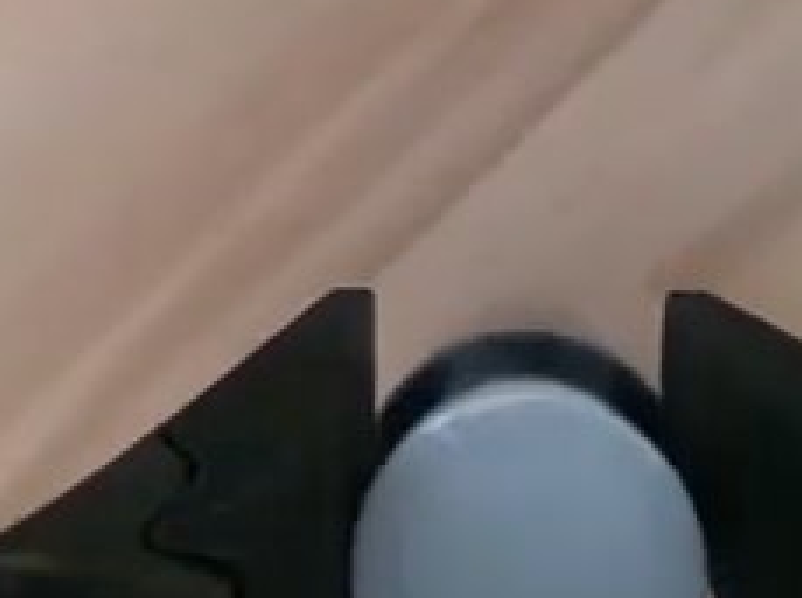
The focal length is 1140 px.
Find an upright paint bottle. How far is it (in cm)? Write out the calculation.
Location: (527, 557)
Edge pixels: (351, 542), (705, 542)
Span in the image = 705 - 351 = 354 px
Real span ≈ 2.7 cm
Depth = focal length × real span / span in the image = 1140 × 2.7 / 354 = 8.7 cm
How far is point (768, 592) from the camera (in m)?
0.082
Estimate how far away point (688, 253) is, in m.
0.179
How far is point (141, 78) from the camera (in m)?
0.195
